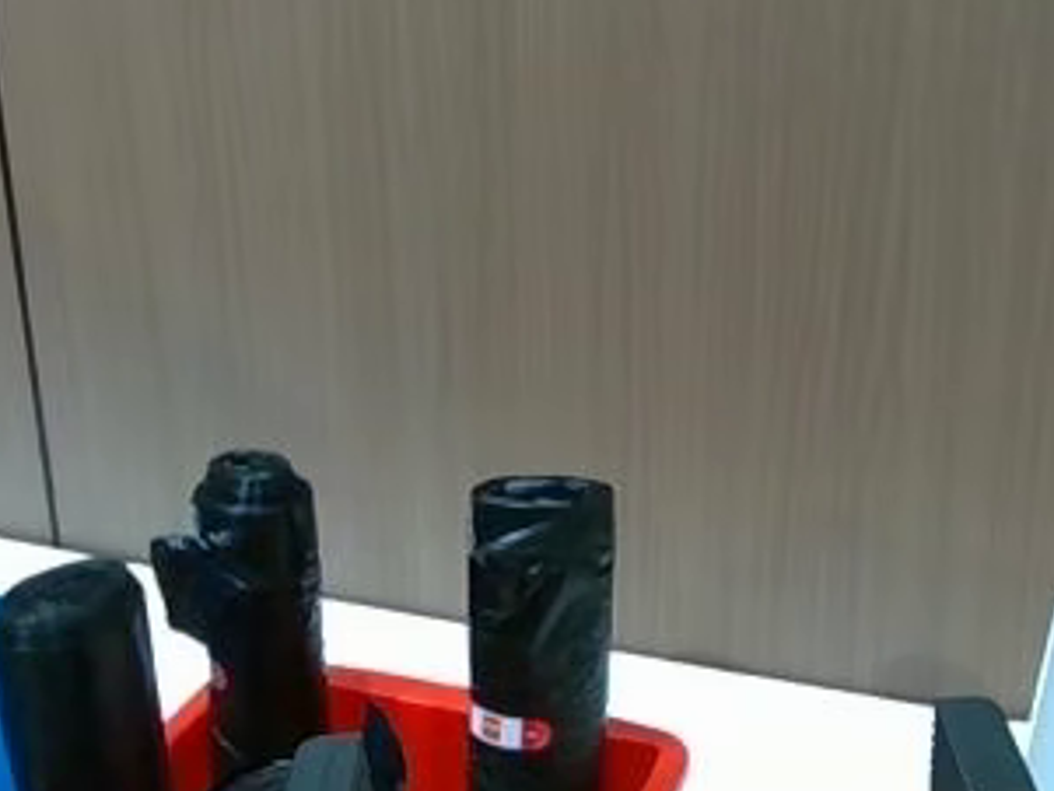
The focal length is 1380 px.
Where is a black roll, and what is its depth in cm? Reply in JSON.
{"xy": [537, 526], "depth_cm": 42.1}
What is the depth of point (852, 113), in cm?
55.3
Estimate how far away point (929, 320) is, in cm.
56.9
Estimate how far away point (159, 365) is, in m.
0.69
